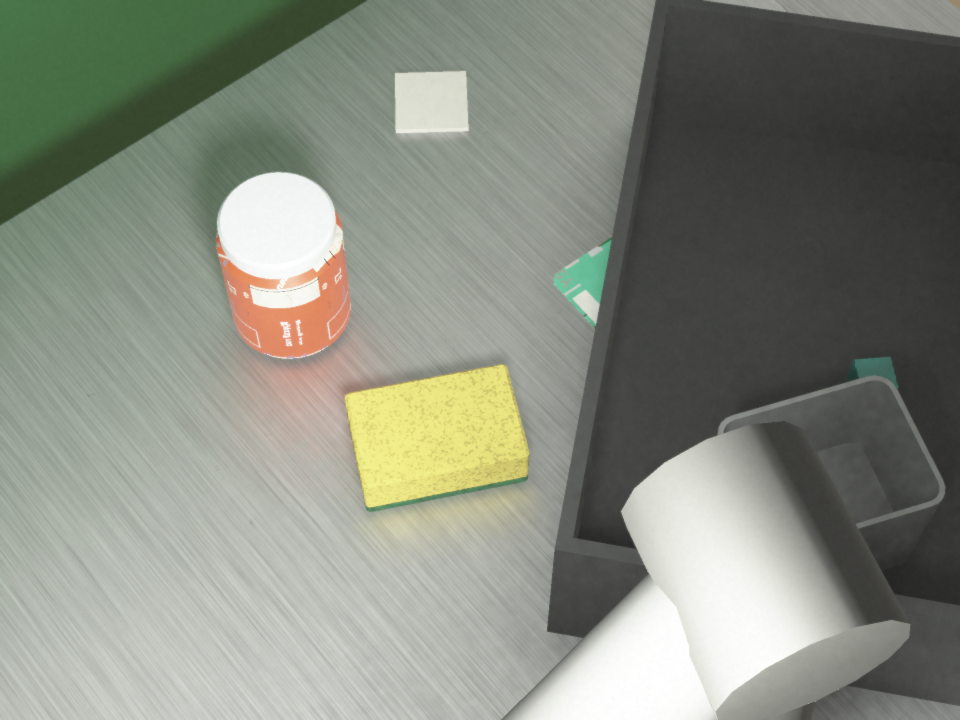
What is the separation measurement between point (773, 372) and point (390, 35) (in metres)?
0.383

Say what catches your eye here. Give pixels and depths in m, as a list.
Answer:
- tile (431, 102): 1.205 m

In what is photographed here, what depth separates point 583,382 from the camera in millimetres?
1095

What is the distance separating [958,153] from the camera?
1.169 m

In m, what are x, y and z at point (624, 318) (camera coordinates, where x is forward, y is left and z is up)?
(1.116, -0.095, 0.027)

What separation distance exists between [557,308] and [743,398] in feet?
0.448

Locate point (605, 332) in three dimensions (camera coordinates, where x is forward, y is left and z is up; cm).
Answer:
(97.4, -7.2, 1.6)

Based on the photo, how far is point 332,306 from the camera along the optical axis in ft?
3.511

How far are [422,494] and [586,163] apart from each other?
283 mm

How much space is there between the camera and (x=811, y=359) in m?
1.100

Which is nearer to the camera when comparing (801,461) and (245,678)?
(801,461)

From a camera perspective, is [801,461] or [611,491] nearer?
[801,461]

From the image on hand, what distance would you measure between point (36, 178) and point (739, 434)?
940 millimetres

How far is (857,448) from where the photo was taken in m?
1.064

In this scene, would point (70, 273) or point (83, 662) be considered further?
point (70, 273)

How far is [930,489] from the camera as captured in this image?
97.8 centimetres

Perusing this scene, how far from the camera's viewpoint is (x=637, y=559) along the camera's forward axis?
90.3 cm

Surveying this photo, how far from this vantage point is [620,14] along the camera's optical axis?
1.252m
